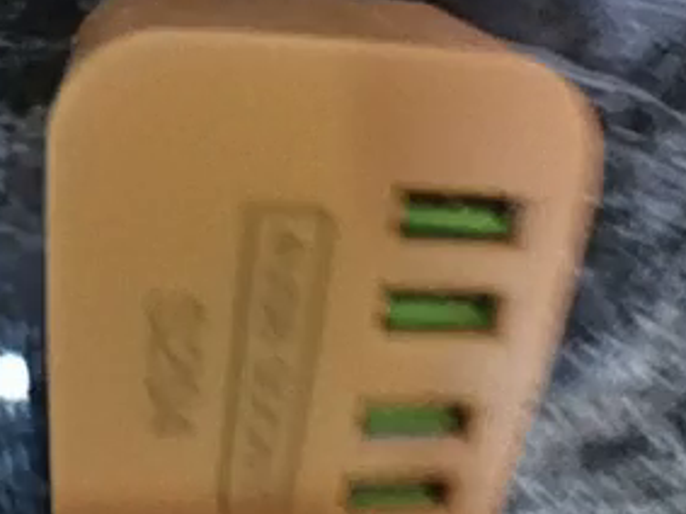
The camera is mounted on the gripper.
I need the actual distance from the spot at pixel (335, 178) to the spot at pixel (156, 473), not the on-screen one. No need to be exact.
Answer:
3 cm
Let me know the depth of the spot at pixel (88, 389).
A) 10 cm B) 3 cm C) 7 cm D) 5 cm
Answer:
C
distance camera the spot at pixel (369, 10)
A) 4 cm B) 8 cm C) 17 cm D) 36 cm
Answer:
B
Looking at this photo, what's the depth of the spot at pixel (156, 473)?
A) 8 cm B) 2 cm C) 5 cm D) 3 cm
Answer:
A
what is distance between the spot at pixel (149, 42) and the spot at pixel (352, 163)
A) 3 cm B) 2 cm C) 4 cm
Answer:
B
